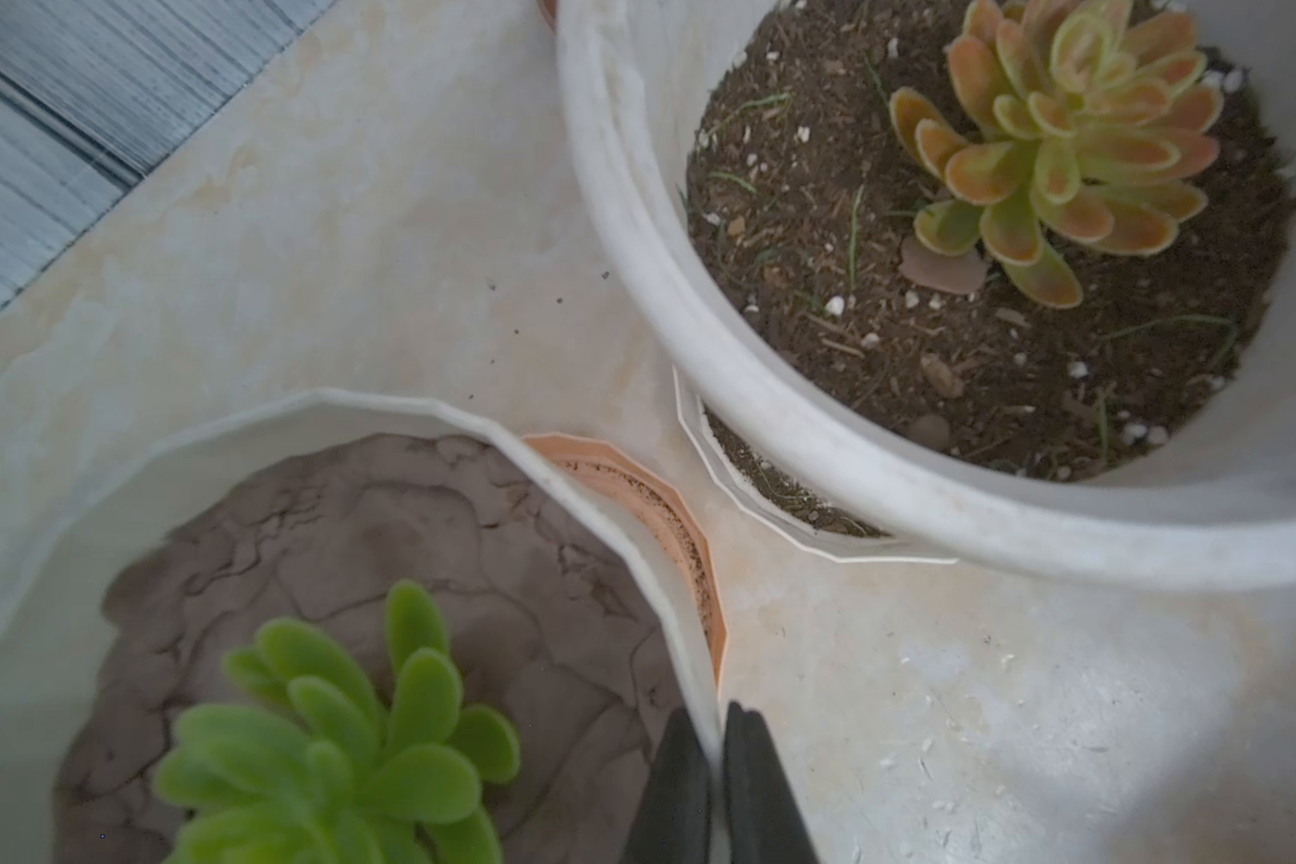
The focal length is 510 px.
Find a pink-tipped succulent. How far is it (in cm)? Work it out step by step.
Position in the image: (1083, 96)
Edges: (952, 80), (1205, 204)
Span in the image = sqrt((1205 - 952)**2 + (204 - 80)**2) = 282 px
Physical span ~ 5.6 cm
Distance = focal length * physical span / span in the image = 510 * 5.6 / 282 = 10.1 cm
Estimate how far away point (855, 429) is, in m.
0.068
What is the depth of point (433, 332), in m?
0.233
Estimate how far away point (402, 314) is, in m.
0.236
